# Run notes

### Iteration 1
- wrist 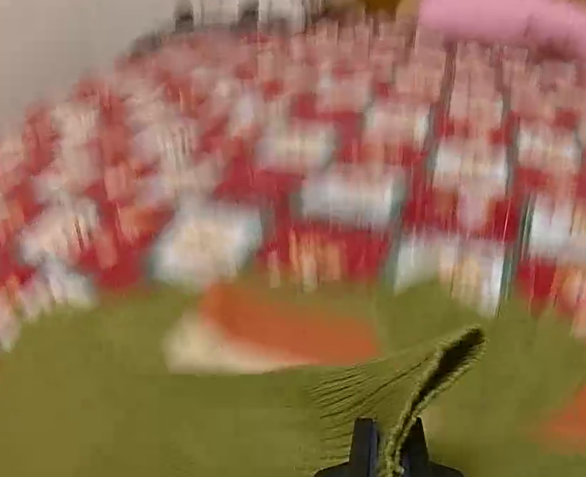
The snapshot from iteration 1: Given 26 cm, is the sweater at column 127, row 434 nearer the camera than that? yes
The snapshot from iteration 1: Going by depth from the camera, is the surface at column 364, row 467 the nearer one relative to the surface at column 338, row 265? yes

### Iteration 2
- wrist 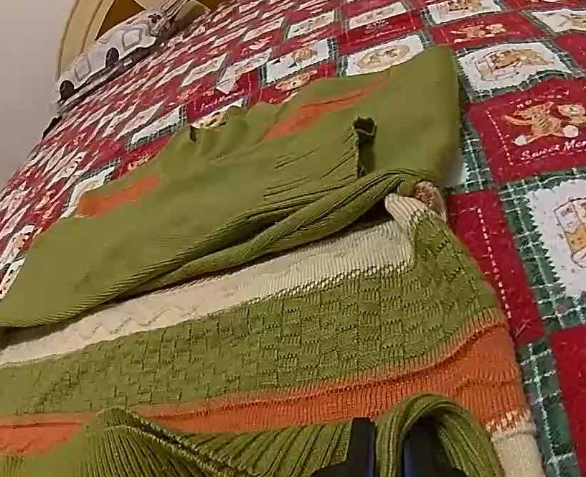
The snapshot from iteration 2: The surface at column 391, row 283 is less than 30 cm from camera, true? yes
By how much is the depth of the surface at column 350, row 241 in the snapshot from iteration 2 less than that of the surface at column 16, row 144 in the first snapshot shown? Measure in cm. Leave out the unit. 51.1
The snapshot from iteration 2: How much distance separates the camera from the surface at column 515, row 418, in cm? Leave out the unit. 10.6
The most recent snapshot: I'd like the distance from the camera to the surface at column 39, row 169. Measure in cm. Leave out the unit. 95.4
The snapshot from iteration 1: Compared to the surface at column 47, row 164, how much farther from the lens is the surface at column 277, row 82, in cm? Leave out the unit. 14.4
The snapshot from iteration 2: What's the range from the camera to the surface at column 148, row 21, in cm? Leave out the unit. 135.0
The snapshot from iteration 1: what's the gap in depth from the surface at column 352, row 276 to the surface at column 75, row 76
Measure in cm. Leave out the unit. 158.3
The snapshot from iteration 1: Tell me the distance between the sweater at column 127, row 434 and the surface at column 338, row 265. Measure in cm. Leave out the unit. 16.8
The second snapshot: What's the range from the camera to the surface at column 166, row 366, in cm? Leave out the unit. 19.9
